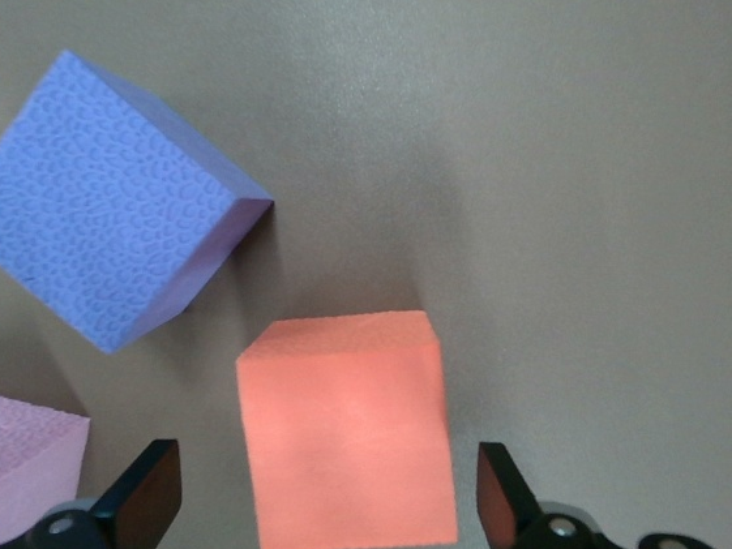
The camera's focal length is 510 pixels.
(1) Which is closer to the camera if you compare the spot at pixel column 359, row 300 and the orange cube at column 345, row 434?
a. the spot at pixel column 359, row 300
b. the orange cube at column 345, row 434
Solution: b
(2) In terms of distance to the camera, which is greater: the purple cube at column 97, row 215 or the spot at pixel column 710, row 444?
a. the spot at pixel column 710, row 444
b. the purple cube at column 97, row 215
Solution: a
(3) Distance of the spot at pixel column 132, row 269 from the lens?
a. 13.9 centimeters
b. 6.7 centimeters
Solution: a
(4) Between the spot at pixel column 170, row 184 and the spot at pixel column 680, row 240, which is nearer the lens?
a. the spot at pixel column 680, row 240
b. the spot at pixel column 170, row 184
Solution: b
